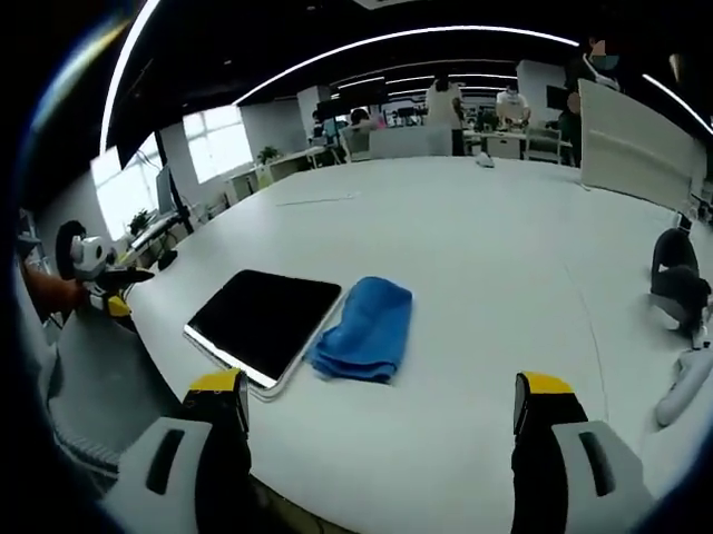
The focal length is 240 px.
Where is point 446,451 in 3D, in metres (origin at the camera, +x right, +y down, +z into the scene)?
(0.053, 0.126, 0.120)

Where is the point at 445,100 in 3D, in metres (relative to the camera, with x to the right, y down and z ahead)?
(0.741, -1.680, 1.784)

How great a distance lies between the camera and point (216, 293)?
1.090 feet

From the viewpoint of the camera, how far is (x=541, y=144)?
1876 mm

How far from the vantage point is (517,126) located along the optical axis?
228.8 centimetres

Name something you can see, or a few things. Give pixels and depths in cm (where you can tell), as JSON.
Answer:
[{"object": "cloth", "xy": [365, 328], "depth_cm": 20.4}, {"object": "mirror", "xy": [265, 320]}]

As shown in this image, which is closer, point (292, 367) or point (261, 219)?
point (292, 367)

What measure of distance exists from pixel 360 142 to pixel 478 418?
2.398 metres

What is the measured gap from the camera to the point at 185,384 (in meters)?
0.189

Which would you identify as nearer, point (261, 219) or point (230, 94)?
point (261, 219)

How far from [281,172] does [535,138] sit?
3.929m

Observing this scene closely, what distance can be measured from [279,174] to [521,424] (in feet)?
14.171

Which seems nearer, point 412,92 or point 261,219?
point 261,219

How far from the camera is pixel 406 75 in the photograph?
4.161 metres

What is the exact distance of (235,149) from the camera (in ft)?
13.223

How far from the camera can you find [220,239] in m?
0.579

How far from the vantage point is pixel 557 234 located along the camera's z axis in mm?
308

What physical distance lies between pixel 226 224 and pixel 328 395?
77.4 cm
